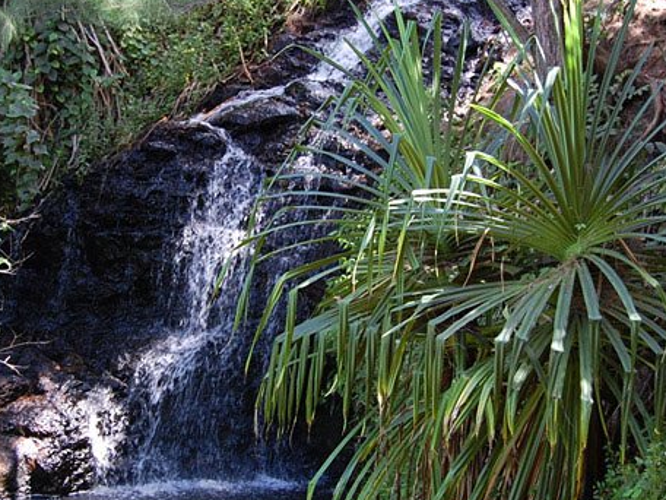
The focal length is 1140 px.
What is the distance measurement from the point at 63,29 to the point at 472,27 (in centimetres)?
365

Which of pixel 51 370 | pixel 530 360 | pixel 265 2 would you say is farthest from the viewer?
pixel 265 2

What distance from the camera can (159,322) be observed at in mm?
9016

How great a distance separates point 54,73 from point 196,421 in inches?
141

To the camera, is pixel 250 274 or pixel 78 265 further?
pixel 78 265

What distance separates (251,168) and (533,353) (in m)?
5.02

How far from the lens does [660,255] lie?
4.85 metres

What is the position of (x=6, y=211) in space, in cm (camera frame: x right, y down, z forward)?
(-281, -33, 969)

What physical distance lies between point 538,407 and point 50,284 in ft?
19.2

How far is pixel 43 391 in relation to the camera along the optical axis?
28.4ft

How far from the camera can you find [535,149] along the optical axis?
450 centimetres

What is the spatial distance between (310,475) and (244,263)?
1.74 m

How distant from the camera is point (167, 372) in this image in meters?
8.65

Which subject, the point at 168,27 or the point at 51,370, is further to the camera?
the point at 168,27

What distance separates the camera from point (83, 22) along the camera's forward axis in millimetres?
10179

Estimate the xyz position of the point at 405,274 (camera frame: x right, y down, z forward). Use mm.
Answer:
(296, 99, 4729)

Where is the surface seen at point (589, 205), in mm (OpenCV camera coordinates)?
(1023, -179, 4643)

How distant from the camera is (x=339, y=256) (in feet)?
15.5

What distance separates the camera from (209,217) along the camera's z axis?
29.6ft

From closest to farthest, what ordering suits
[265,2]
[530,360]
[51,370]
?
1. [530,360]
2. [51,370]
3. [265,2]

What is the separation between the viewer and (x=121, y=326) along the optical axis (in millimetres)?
9075

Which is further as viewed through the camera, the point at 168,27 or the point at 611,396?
the point at 168,27

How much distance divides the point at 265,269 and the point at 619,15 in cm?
324
